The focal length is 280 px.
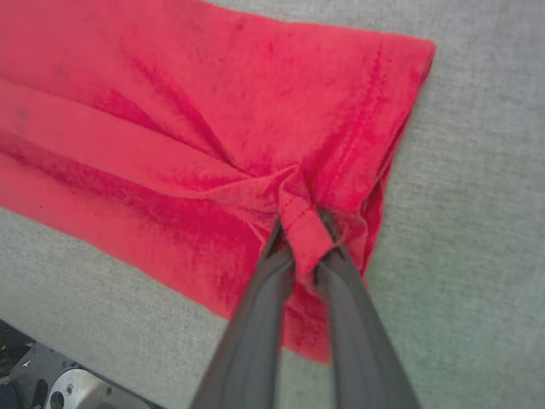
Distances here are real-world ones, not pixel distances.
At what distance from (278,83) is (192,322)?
0.107 meters

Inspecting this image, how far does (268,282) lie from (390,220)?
2.14 inches

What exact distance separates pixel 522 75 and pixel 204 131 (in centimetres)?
12.5

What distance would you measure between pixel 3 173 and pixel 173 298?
0.372 feet

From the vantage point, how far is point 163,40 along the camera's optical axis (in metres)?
0.125

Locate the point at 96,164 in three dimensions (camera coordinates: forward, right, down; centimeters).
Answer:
(13.2, -8.0, -1.8)

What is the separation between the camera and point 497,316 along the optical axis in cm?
8.9

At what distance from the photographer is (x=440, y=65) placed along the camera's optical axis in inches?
3.85

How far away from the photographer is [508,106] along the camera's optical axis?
0.091m

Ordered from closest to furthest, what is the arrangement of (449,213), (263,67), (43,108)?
1. (449,213)
2. (263,67)
3. (43,108)

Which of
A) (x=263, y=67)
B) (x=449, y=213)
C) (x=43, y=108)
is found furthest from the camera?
(x=43, y=108)

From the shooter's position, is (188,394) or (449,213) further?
(188,394)

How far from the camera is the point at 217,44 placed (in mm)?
120

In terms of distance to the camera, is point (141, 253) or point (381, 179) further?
point (141, 253)

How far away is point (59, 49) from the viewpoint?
0.468 ft

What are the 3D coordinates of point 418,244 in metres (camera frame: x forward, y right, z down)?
(0.097, 0.053, 0.015)

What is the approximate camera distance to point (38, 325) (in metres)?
0.162

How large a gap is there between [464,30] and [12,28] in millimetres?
225

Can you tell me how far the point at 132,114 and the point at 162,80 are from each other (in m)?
0.021

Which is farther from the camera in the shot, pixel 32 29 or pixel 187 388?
pixel 32 29

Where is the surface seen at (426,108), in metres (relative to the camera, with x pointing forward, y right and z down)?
(0.098, 0.058, -0.036)

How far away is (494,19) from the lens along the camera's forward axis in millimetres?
94

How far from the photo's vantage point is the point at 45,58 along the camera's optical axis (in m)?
0.146
